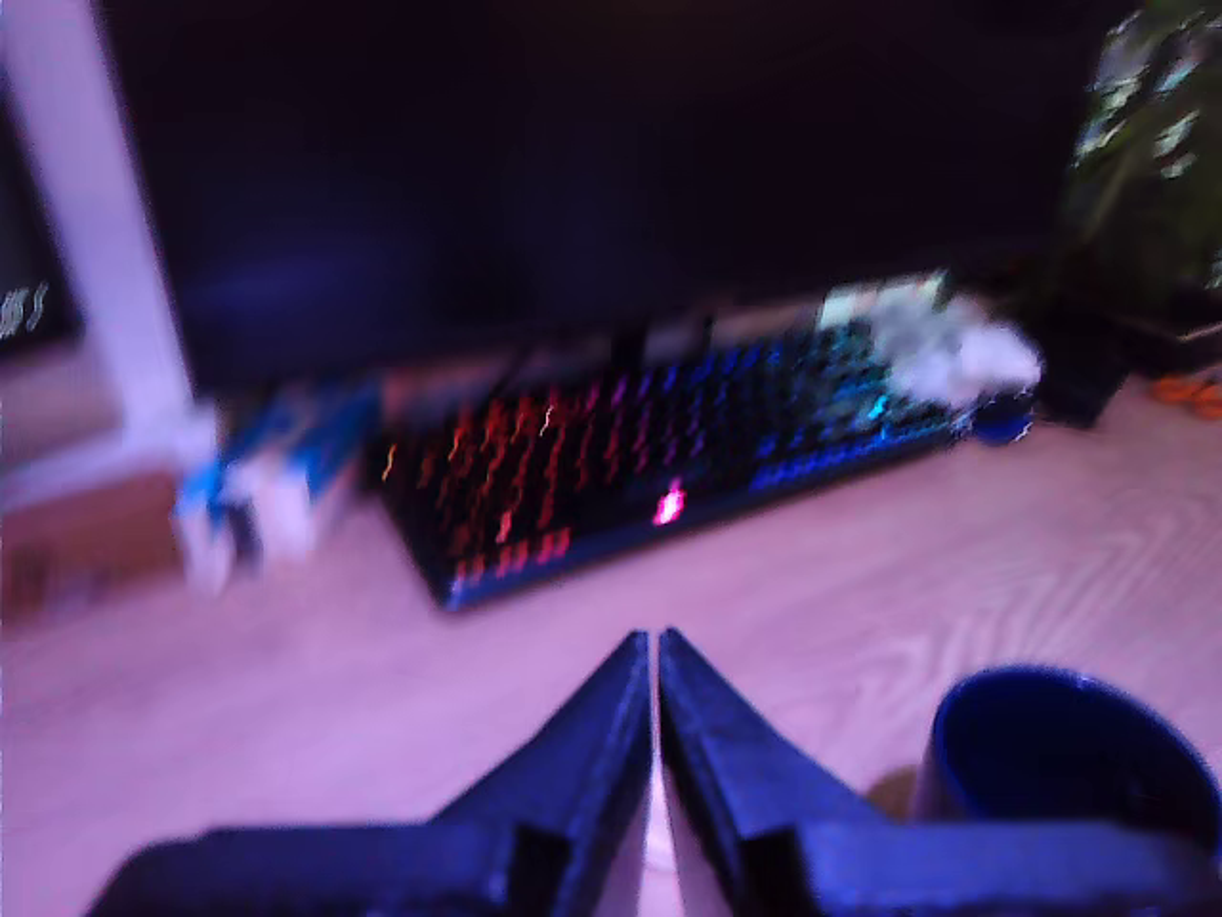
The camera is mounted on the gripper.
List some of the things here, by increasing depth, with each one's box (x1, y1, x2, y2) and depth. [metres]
1. dark blue mug: [911, 667, 1222, 858]; 0.310 m
2. black monitor: [101, 0, 1121, 392]; 0.370 m
3. black monitor: [0, 61, 80, 361]; 0.395 m
4. black backlit keyboard: [370, 323, 957, 608]; 0.467 m
5. green plant: [1054, 0, 1222, 311]; 0.614 m
6. white fluffy object: [869, 290, 1041, 409]; 0.623 m

